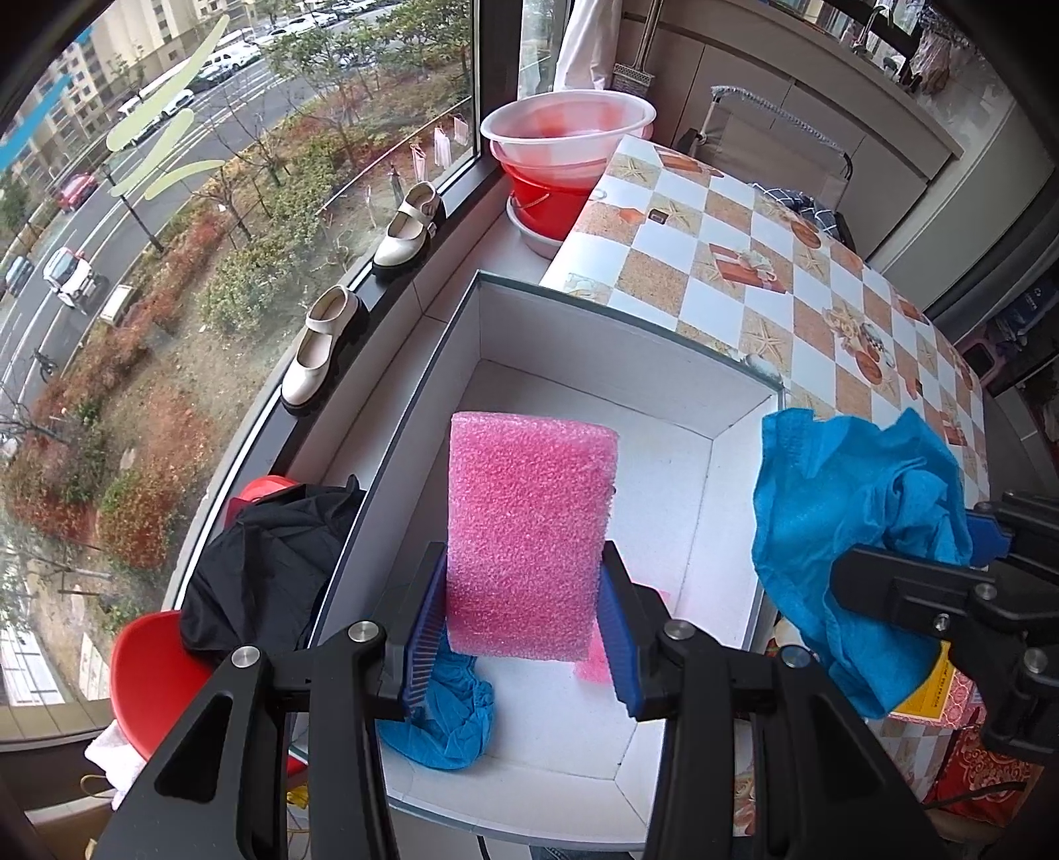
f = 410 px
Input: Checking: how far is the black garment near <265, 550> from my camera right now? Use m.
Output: 0.406 metres
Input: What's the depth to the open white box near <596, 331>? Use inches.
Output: 9.4 inches
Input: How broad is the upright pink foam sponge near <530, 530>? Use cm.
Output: 4.2 centimetres
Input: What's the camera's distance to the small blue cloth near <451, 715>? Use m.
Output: 0.202 metres
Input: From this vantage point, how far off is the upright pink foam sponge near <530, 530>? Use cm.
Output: 10.5 centimetres
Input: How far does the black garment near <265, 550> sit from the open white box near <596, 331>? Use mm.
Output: 431 millimetres
